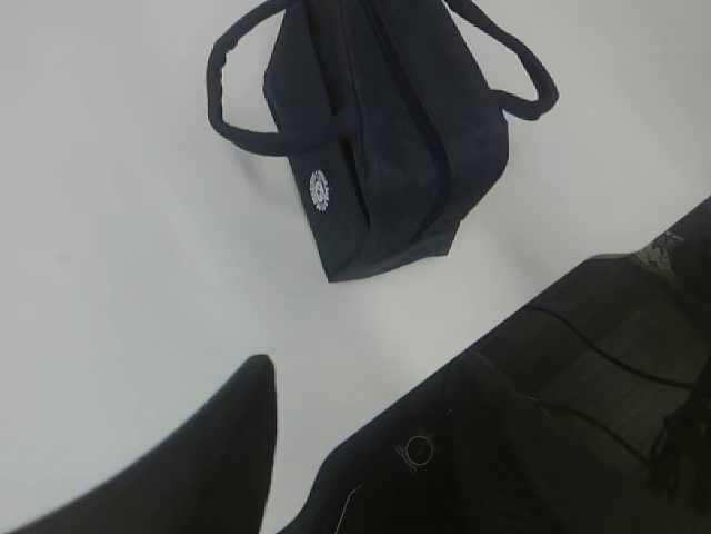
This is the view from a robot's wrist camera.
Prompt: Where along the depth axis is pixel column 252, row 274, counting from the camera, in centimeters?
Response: From the lens, pixel column 252, row 274 is about 50.1 cm away.

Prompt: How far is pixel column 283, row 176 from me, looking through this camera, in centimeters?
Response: Pixel column 283, row 176 appears at a camera distance of 53.3 cm.

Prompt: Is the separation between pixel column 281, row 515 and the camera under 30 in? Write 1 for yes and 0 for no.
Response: 1

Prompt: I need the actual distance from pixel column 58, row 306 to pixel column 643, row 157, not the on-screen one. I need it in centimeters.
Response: Pixel column 58, row 306 and pixel column 643, row 157 sit about 59.7 cm from each other.

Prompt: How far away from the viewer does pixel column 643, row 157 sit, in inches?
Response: Along the camera's viewing axis, pixel column 643, row 157 is 23.4 in out.

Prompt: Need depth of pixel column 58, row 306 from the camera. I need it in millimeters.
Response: The distance from the camera to pixel column 58, row 306 is 469 mm.

